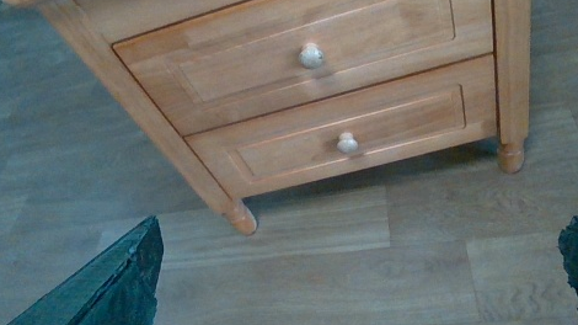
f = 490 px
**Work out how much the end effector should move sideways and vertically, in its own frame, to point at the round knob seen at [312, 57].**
0.3 in left, 4.9 in down

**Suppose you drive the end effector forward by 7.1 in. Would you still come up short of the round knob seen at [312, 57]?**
yes

